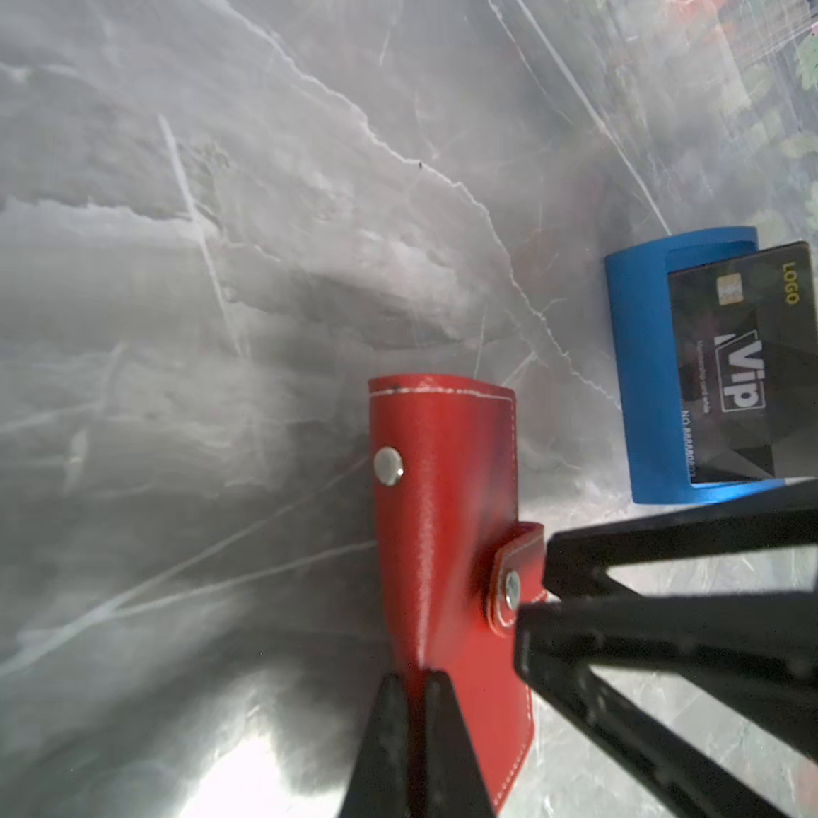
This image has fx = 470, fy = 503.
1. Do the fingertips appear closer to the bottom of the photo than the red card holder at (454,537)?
Yes.
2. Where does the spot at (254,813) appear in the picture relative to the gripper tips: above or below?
In the picture, the spot at (254,813) is below the gripper tips.
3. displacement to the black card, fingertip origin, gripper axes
13.7 centimeters to the right, 3.3 centimeters up and 12.8 centimeters forward to get there.
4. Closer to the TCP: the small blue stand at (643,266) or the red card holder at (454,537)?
Nearer: the red card holder
